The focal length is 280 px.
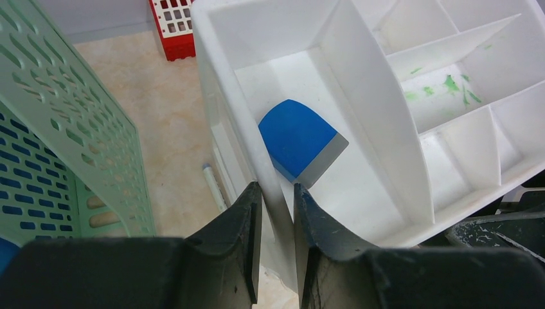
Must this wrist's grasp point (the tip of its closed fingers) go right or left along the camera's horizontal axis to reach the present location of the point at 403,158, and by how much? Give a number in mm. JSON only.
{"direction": "right", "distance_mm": 80}

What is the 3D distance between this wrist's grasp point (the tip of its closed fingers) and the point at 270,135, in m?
0.042

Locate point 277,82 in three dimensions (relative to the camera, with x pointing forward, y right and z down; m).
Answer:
(0.200, 0.000, -0.052)

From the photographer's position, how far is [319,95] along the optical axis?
200 millimetres

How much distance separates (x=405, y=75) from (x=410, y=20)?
0.050 meters

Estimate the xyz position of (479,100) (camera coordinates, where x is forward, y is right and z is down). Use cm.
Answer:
(22.3, 16.5, -4.4)

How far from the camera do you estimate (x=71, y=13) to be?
400 millimetres

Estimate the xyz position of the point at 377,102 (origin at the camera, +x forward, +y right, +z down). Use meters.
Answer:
(0.181, 0.066, -0.034)

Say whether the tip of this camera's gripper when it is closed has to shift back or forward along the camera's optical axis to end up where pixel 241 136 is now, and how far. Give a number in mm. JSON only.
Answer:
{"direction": "back", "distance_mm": 19}

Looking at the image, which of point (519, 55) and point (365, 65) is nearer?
point (365, 65)

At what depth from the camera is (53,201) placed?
29.1cm

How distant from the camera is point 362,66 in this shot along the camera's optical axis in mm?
184

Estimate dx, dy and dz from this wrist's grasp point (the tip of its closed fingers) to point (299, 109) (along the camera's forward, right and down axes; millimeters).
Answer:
(34, 14, -49)

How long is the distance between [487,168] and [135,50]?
462 mm

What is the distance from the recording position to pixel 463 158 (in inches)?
8.10

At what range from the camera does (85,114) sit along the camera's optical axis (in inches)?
8.76

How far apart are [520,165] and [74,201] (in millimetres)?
454

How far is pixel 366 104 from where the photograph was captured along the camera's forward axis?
189 mm

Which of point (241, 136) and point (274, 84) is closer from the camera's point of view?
point (241, 136)

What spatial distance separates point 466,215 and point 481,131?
6.3cm

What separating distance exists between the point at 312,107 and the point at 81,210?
0.315 meters

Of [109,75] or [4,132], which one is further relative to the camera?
[109,75]

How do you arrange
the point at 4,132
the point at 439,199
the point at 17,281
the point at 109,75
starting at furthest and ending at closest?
the point at 109,75 > the point at 4,132 > the point at 439,199 > the point at 17,281

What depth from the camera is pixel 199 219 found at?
0.366 m

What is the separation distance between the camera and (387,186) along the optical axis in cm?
18.9

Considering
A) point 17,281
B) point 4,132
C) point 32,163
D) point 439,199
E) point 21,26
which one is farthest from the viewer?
point 32,163

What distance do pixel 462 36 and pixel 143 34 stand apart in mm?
427
